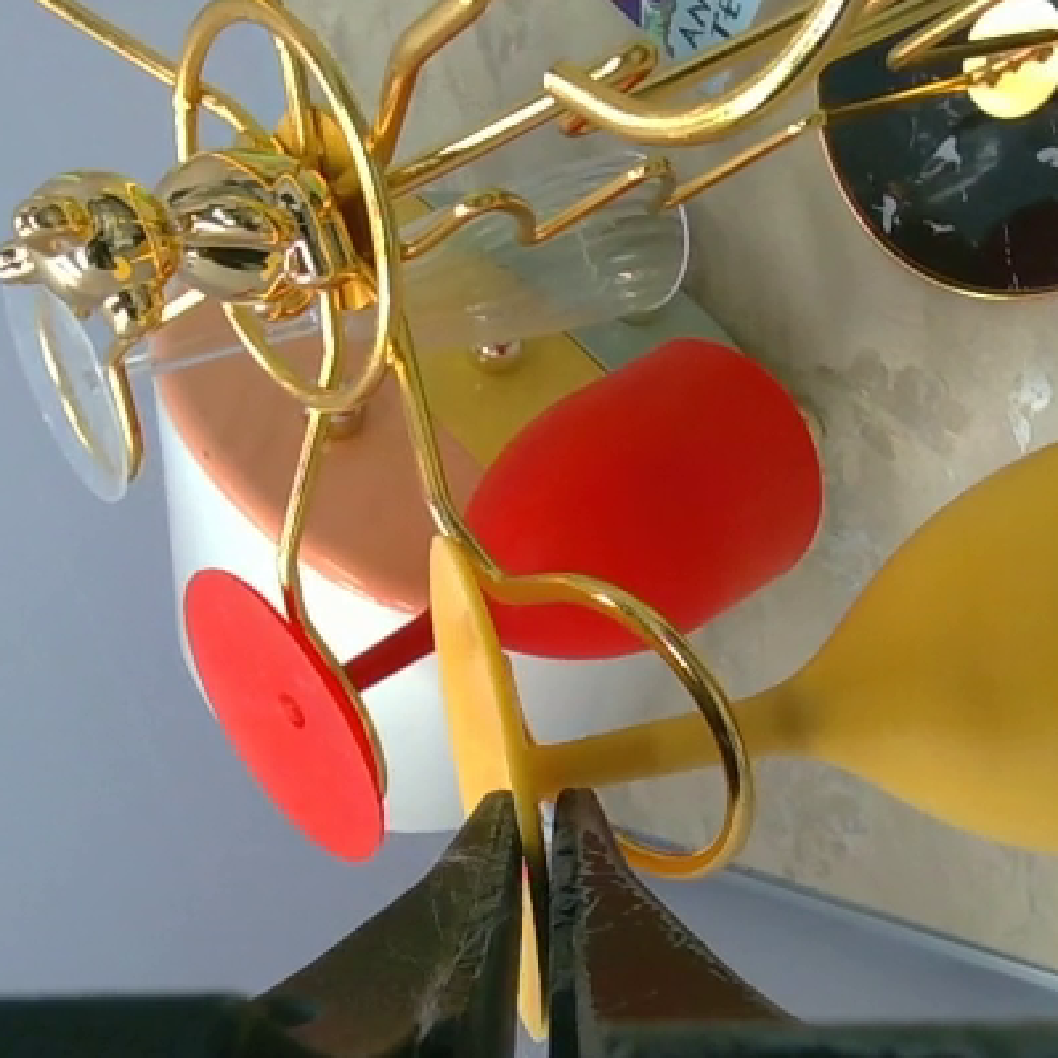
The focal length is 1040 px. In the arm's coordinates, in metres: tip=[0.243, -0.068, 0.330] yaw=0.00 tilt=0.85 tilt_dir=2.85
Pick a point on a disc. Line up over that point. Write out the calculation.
Disc: pixel (282, 701)
Spot straight below the gripper: (627, 762)
Error right in the image: about -0.102 m
Error up in the image: about -0.043 m (measured in the arm's xy plane; from this camera angle, the point appears above the landing spot)
Image right, in the arm's axes = (cos(yaw), sin(yaw)) = (cos(0.00), sin(0.00)) = (1.000, 0.000)
Image up, in the arm's axes = (-sin(yaw), cos(yaw)) = (0.000, 1.000)
Move = error right * image right + error up * image up = -0.102 * (1.000, 0.000) + (-0.043) * (0.000, 1.000) = (-0.102, -0.043) m
New position = tip + move = (0.243, -0.068) + (-0.102, -0.043) = (0.141, -0.111) m
Distance to move = sqrt((-0.102)^2 + (-0.043)^2) = 0.111 m
Already lined up (within 0.02 m)? 0.111 >= 0.02, so no
